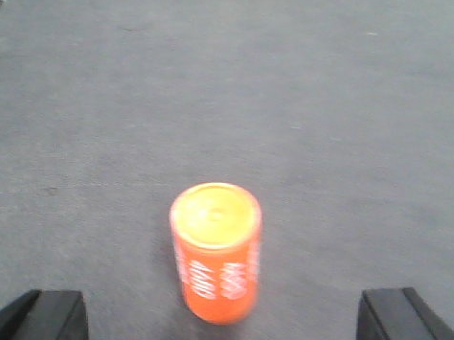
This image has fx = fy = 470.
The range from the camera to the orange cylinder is 0.248 m.
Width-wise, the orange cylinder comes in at 0.046 m.
